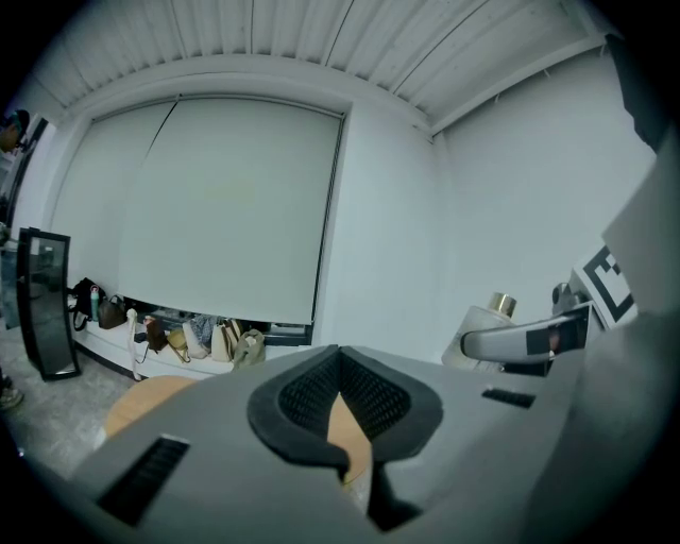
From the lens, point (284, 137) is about 1127 mm away.
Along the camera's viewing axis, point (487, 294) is 1016 mm out.
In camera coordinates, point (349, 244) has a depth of 1103 mm.
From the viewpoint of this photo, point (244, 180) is 1036 mm away.
